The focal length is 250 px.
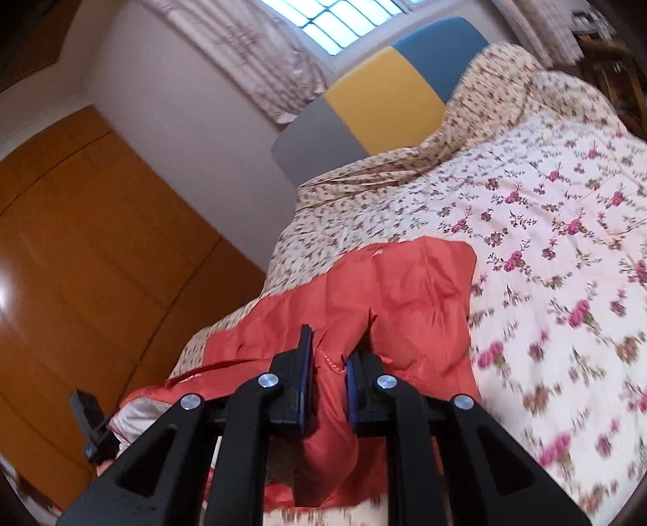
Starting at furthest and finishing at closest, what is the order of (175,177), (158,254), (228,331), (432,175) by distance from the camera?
(175,177) > (158,254) > (432,175) > (228,331)

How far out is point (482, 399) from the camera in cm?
16.6

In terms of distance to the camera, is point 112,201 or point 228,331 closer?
point 228,331

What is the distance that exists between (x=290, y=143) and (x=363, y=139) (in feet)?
1.113

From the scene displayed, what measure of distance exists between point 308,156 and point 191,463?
113.1 cm

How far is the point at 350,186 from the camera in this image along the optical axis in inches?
39.99

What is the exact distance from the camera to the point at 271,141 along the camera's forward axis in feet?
4.358

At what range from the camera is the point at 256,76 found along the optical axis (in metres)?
0.956

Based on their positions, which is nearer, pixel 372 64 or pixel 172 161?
pixel 372 64

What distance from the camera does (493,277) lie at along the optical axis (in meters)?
0.246

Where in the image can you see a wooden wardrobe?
[78,263]

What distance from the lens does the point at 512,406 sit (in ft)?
0.458

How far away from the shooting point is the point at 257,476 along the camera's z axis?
41 mm

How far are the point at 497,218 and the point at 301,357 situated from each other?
334mm

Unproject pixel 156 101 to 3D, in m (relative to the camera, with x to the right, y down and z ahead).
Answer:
(-1.144, -1.127, 1.188)

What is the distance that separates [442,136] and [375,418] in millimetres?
920

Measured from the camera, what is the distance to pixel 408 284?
0.264 m

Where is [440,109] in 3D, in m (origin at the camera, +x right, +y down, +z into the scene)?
(0.439, -0.585, 0.752)
